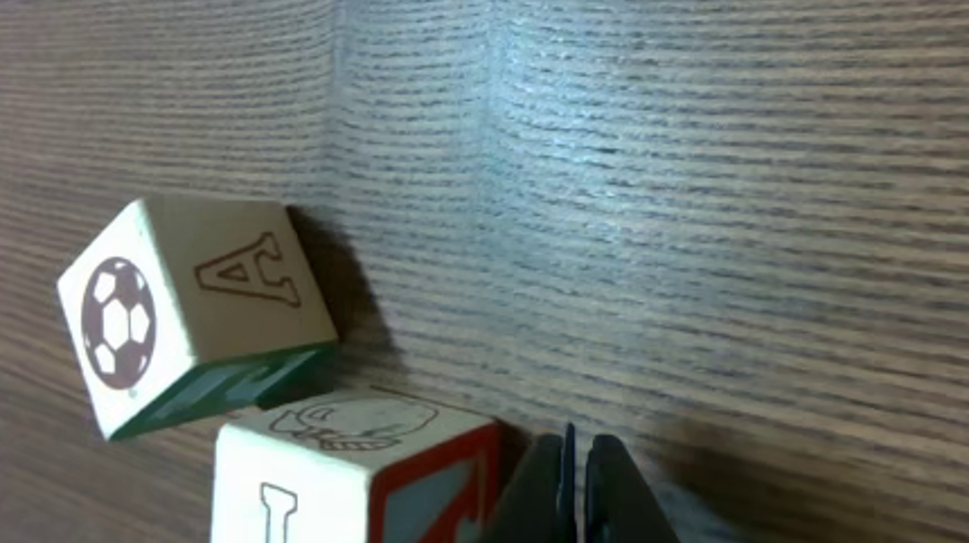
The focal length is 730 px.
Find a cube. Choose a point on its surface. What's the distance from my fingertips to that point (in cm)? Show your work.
Where the fingertips would meet: at (577, 469), depth ~ 9.5 cm
Cube: at (197, 318), depth ~ 11.4 cm
Forward = object depth - fingertip depth = 11.4 - 9.5 = 1.9 cm
Right of the fingertips ~ -6.0 cm
Down from the fingertips ~ -1.6 cm
Distance = sqrt(forward**2 + right**2 + down**2) = sqrt(1.9**2 + (-6.0)**2 + (-1.6)**2) = 6.5 cm
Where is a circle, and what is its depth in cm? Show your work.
Location: (118, 307)
Edges: (118, 257), (118, 388)
Size in pixels = 388 - 257 = 131 px
Real size ~ 2.1 cm
Depth = focal length * real size / size in pixels = 730 * 2.1 / 131 = 11.7 cm
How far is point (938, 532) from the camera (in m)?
0.09
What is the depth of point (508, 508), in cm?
7.1
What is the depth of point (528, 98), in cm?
11.9
